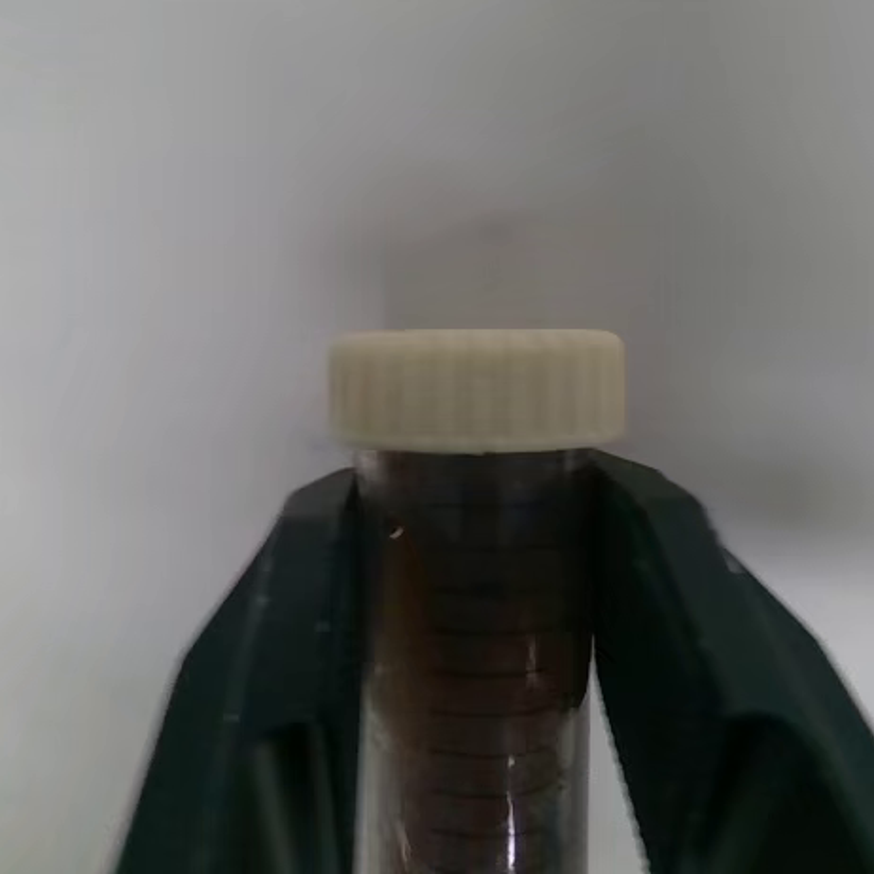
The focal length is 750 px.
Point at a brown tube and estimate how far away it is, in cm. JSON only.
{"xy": [477, 666], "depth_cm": 8.0}
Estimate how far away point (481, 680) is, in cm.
8.0
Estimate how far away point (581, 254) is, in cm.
9.9
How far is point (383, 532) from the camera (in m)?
0.083
